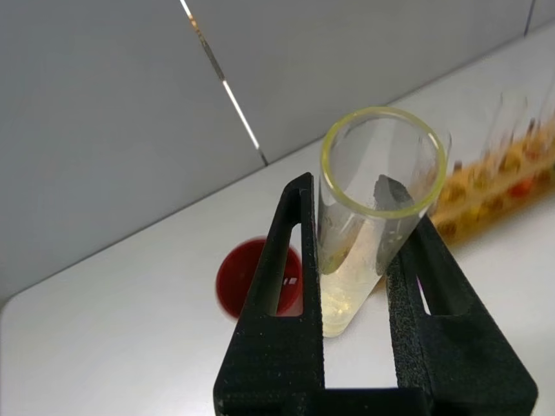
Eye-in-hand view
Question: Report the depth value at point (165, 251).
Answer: The depth of point (165, 251) is 53.9 cm.

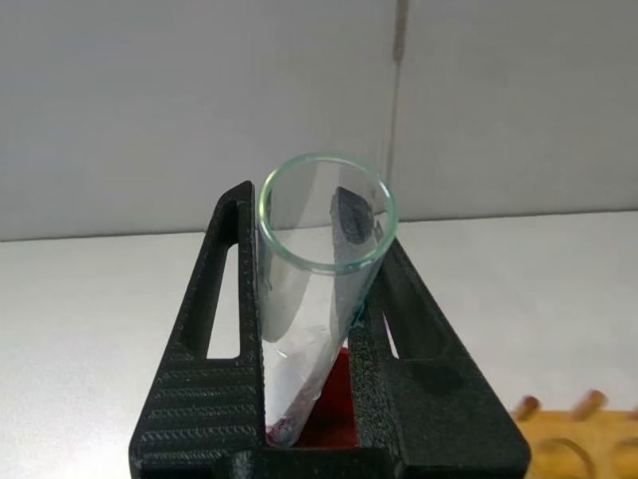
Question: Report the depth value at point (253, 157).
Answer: The depth of point (253, 157) is 36.7 cm.

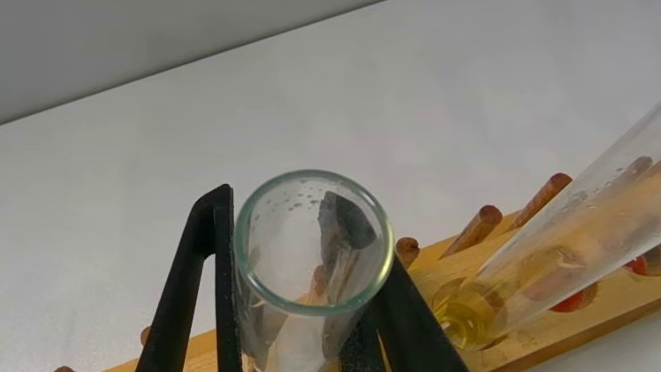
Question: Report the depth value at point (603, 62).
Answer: The depth of point (603, 62) is 34.2 cm.

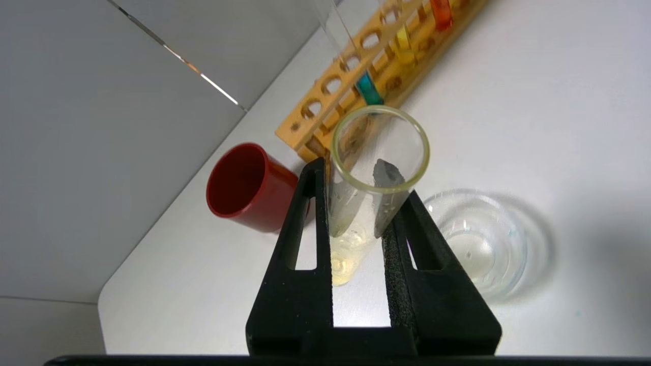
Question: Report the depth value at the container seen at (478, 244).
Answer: The depth of the container seen at (478, 244) is 27.7 cm.

